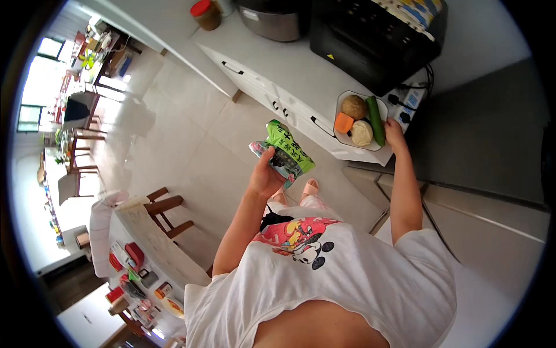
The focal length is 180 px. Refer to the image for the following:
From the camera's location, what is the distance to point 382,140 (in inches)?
17.56

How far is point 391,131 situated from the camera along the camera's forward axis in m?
0.421

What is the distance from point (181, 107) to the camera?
1.333 metres

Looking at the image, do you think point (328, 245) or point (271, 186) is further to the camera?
point (271, 186)

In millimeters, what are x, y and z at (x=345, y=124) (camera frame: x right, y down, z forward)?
(171, -118, 468)

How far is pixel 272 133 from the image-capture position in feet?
1.224

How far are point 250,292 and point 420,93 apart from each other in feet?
2.369

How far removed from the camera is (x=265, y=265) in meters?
0.230

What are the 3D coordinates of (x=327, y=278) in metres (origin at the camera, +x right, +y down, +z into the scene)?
(0.056, 0.144, 0.193)

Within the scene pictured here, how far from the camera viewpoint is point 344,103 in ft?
1.537

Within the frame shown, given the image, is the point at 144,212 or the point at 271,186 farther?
the point at 144,212

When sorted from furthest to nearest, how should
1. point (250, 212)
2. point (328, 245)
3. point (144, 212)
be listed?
point (144, 212), point (250, 212), point (328, 245)

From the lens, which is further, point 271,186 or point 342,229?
point 271,186

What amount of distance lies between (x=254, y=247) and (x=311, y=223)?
0.380 ft

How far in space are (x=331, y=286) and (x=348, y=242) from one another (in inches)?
3.24

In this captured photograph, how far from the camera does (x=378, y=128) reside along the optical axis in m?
0.441

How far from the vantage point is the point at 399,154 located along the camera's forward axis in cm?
38.1

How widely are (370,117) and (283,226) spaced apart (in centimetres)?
37.6

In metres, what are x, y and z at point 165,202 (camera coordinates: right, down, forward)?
(-0.924, 0.282, 1.154)

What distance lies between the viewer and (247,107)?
4.354ft

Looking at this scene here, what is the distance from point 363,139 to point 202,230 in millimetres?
1486

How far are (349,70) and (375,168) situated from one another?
0.498m

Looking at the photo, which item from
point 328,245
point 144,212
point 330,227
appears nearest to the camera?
point 328,245
